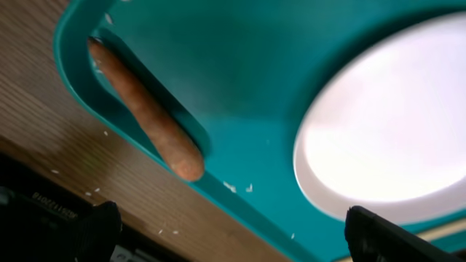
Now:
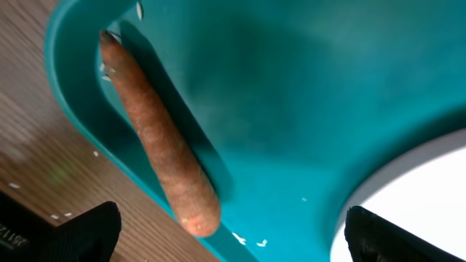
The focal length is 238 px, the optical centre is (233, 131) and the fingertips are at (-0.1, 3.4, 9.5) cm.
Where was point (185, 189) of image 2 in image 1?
[167, 141]
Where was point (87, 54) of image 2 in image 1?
[82, 56]
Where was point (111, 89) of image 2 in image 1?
[104, 78]
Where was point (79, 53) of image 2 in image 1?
[76, 55]
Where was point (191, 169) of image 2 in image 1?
[169, 125]
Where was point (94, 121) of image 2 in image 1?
[97, 103]
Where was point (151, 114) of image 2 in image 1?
[131, 88]
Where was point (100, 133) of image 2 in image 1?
[102, 110]
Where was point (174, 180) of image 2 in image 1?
[158, 135]
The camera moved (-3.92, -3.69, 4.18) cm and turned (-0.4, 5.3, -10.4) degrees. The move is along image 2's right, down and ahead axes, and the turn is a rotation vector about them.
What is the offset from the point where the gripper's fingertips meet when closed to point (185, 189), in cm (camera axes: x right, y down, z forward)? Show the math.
Same point in image 1: (167, 141)
Lens distortion: small
With the camera's turn undone = (167, 141) rotated by (0.4, -5.3, 10.4) degrees = (142, 125)
Parallax in y = 125 - 189 = -64 px
Pixels from centre = 125 - 131 = -6 px
Depth = (focal length * move down - pixels from centre * move ahead) / parallax = (238 * (-3.69) - (-6) * 4.18) / (-64) = (-878.22 - (-25.08)) / (-64) = -853.14 / (-64) = 13.3 cm
Right of the camera = (x - centre x) * depth / focal length = (185 - 233) * 13.3 / 238 = -2.7 cm
Down from the camera = (y - centre y) * depth / focal length = (189 - 131) * 13.3 / 238 = 3.2 cm
Offset = (right, down, depth) - fingertips = (-2.7, 3.2, 13.3) - (-0.1, 3.4, 9.5) = (-2.6, -0.2, 3.8) cm
Between the fingers? no
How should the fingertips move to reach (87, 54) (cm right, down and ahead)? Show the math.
Same point in image 1: (82, 56)
Lens distortion: small
With the camera's turn undone = (82, 56) rotated by (0.4, -5.3, 10.4) degrees = (67, 19)
Parallax in y = 19 - 54 = -35 px
Pixels from centre = 19 - 131 = -112 px
Depth = (focal length * move down - pixels from centre * move ahead) / parallax = (238 * (-3.69) - (-112) * 4.18) / (-35) = (-878.22 - (-468.16)) / (-35) = -410.06 / (-35) = 11.7 cm
Right of the camera = (x - centre x) * depth / focal length = (87 - 233) * 11.7 / 238 = -7.2 cm
Down from the camera = (y - centre y) * depth / focal length = (54 - 131) * 11.7 / 238 = -3.8 cm
Offset = (right, down, depth) - fingertips = (-7.2, -3.8, 11.7) - (-0.1, 3.4, 9.5) = (-7.1, -7.2, 2.2) cm
Between the fingers? no
